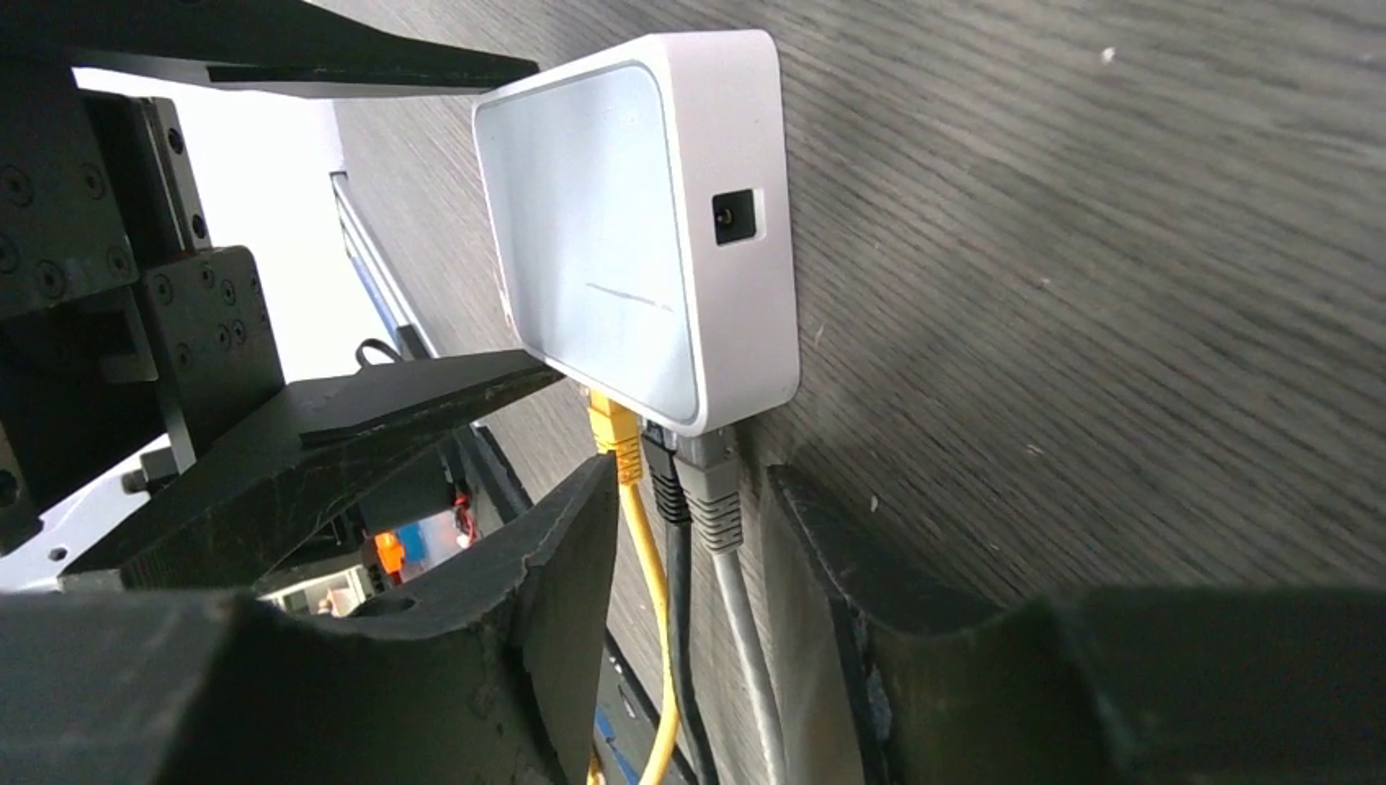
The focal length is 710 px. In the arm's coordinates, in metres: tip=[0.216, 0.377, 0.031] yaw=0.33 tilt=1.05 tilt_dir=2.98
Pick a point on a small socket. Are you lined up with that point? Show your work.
Small socket: pixel (736, 216)
Where the gripper would land, going straight down: (698, 469)
Error right in the image ≈ 0.011 m
Error up in the image ≈ 0.056 m
Image right, in the arm's axes = (cos(yaw), sin(yaw)) = (cos(0.33), sin(0.33)) = (0.946, 0.324)
Image up, in the arm's axes = (-sin(yaw), cos(yaw)) = (-0.324, 0.946)
Move = error right × image right + error up × image up = 0.011 × (0.946, 0.324) + 0.056 × (-0.324, 0.946) = (-0.008, 0.057) m
Target = tip + move = (0.216, 0.377) + (-0.008, 0.057) = (0.208, 0.434) m
Distance to move = √((-0.008)² + 0.057²) = 0.058 m
Lined up (within 0.02 m)? 0.058 ≥ 0.02, so no
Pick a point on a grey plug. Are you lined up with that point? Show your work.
Grey plug: pixel (711, 491)
Where the gripper would land, going straight down: (698, 469)
Error right in the image ≈ 0.003 m
Error up in the image ≈ -0.004 m
Image right, in the arm's axes = (cos(yaw), sin(yaw)) = (cos(0.33), sin(0.33)) = (0.946, 0.324)
Image up, in the arm's axes = (-sin(yaw), cos(yaw)) = (-0.324, 0.946)
Move = error right × image right + error up × image up = 0.003 × (0.946, 0.324) + (-0.004) × (-0.324, 0.946) = (0.004, -0.003) m
Target = tip + move = (0.216, 0.377) + (0.004, -0.003) = (0.220, 0.374) m
Distance to move = √(0.004² + (-0.003)²) = 0.005 m
Lined up (within 0.02 m)? 0.005 < 0.02, so yes
